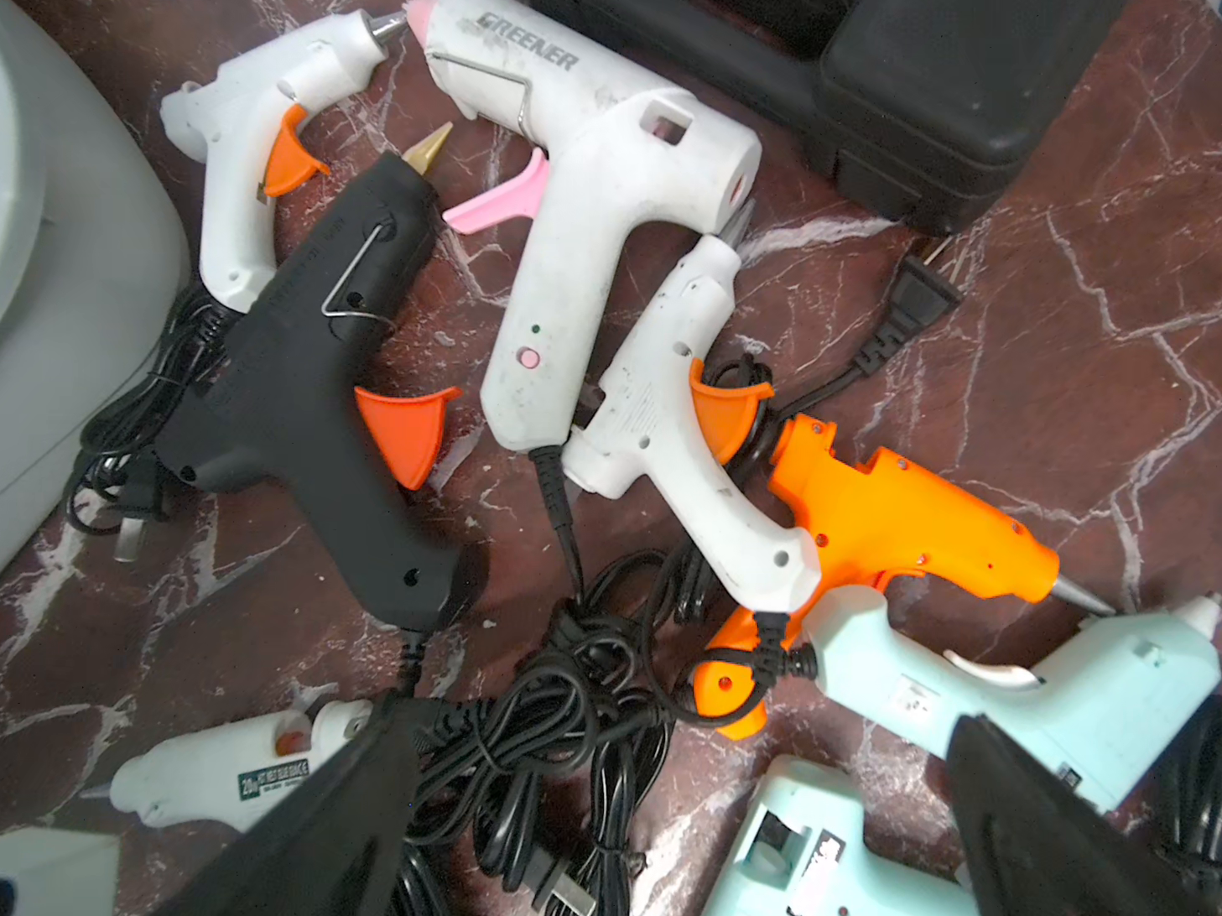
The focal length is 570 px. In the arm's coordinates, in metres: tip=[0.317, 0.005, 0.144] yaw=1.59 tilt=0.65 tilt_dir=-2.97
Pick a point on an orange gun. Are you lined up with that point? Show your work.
Orange gun: pixel (894, 523)
Where the gripper would land if it went straight down: (714, 635)
Offset right in the picture ~ 0.065 m
Offset up in the picture ~ 0.037 m
Picture right, in the arm's axes = (cos(yaw), sin(yaw)) = (cos(1.59), sin(1.59)) = (-0.019, 1.000)
Picture up, in the arm's axes = (-sin(yaw), cos(yaw)) = (-1.000, -0.019)
Move = offset right * picture right + offset up * picture up = 0.065 * (-0.019, 1.000) + 0.037 * (-1.000, -0.019) = (-0.038, 0.064) m
Target = tip + move = (0.317, 0.005) + (-0.038, 0.064) = (0.279, 0.069) m
Distance to move = sqrt((-0.038)**2 + 0.064**2) = 0.074 m
Lined up (within 0.02 m)? 0.074 >= 0.02, so no
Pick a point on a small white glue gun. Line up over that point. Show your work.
Small white glue gun: pixel (234, 121)
Where the gripper would land if it went straight down: (714, 635)
Offset right in the picture ~ -0.209 m
Offset up in the picture ~ 0.199 m
Picture right, in the arm's axes = (cos(yaw), sin(yaw)) = (cos(1.59), sin(1.59)) = (-0.019, 1.000)
Picture up, in the arm's axes = (-sin(yaw), cos(yaw)) = (-1.000, -0.019)
Move = offset right * picture right + offset up * picture up = -0.209 * (-0.019, 1.000) + 0.199 * (-1.000, -0.019) = (-0.195, -0.213) m
Target = tip + move = (0.317, 0.005) + (-0.195, -0.213) = (0.122, -0.208) m
Distance to move = sqrt((-0.195)**2 + (-0.213)**2) = 0.289 m
Lined up to begin with (within 0.02 m)? 0.289 >= 0.02, so no
